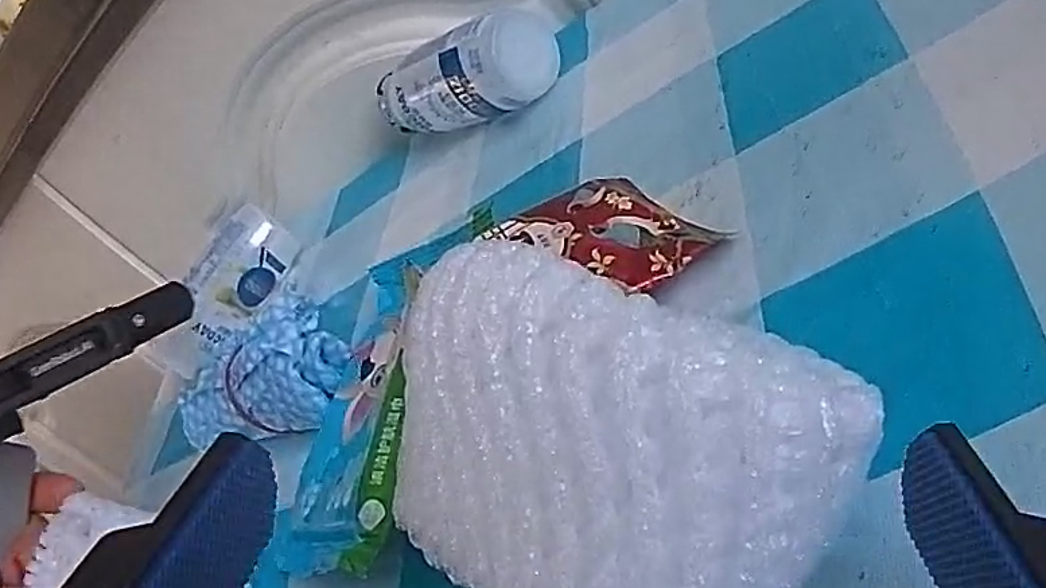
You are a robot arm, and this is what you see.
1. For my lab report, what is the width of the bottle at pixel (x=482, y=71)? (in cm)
The physical width of the bottle at pixel (x=482, y=71) comes out to 4.0 cm.
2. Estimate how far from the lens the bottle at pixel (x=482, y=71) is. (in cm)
In this image, the depth of the bottle at pixel (x=482, y=71) is roughly 32.5 cm.
